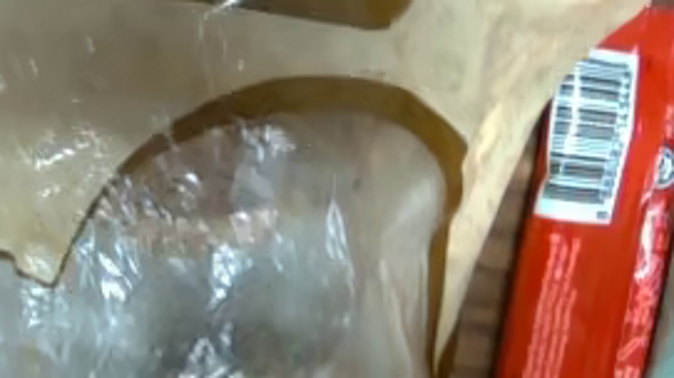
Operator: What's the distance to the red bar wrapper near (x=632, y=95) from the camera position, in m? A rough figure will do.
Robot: Approximately 0.15 m.
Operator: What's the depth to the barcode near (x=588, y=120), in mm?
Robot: It's about 148 mm away.
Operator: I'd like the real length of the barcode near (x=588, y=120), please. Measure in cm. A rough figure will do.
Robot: My estimate is 3 cm.
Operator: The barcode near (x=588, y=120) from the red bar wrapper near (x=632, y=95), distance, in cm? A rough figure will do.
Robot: 1 cm
